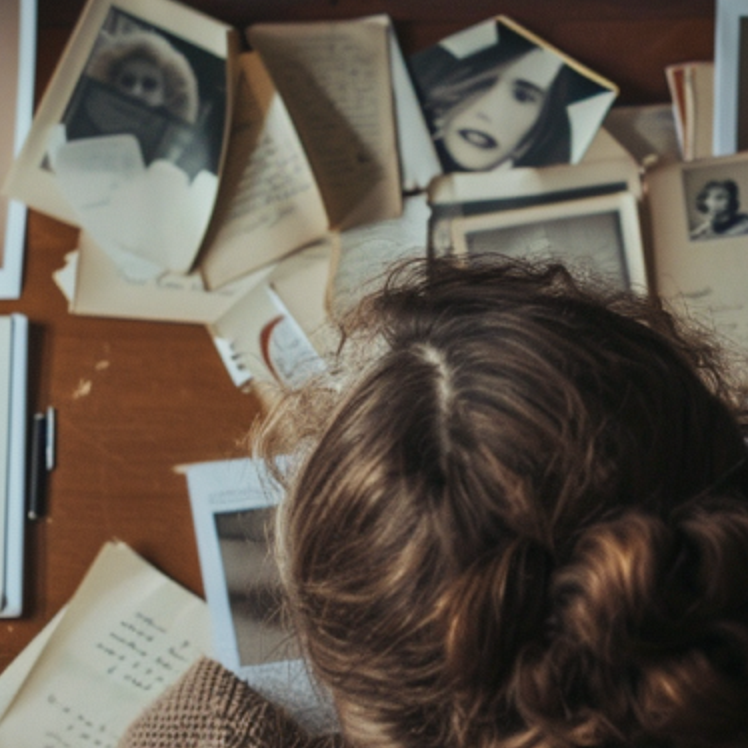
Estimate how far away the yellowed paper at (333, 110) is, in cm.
98.9
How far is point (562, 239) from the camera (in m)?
0.96
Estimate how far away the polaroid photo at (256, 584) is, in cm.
90.4
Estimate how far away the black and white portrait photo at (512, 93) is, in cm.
99.2
